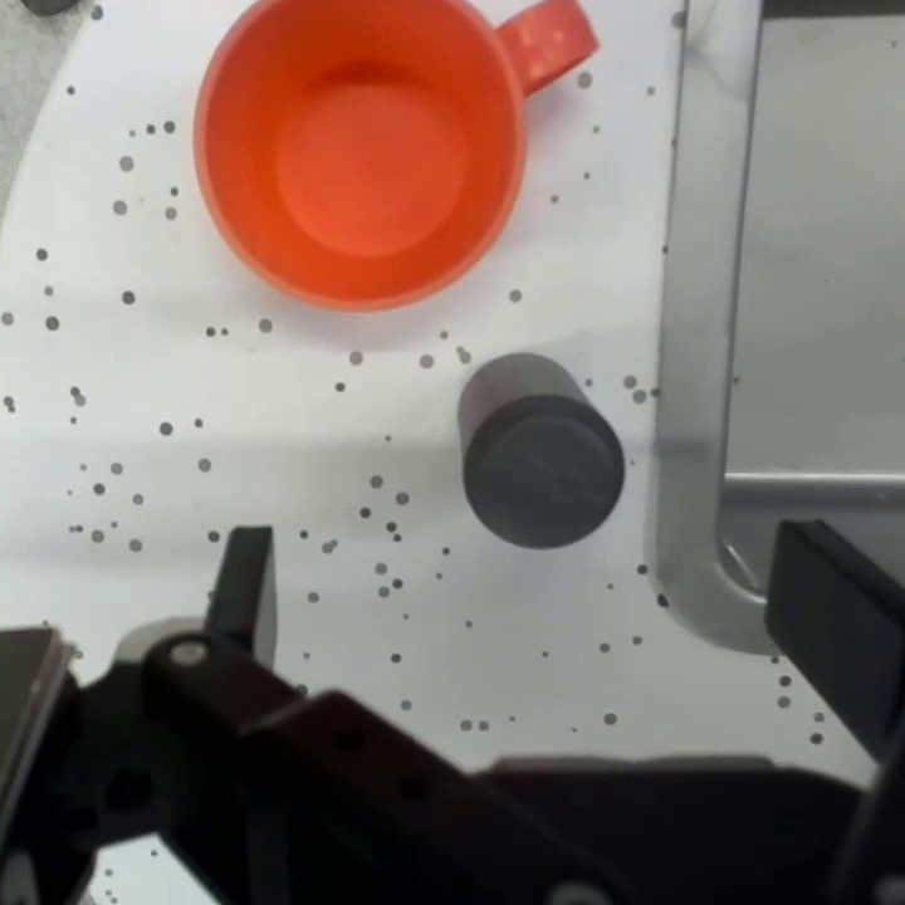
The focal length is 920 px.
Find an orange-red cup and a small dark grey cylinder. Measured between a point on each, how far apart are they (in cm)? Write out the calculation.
Orange-red cup: pixel (357, 123), depth ≈ 19.6 cm
Small dark grey cylinder: pixel (542, 450), depth ≈ 15.4 cm
Difference across the image ≈ 7.6 cm
Depth difference = 19.6 − 15.4 = 4.2 cm
Distance = √(difference across the image² + depth difference²) = √(7.6² + 4.2²) = 8.7 cm
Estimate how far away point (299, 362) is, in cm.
21.2
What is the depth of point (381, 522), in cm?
21.8
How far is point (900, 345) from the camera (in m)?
0.261
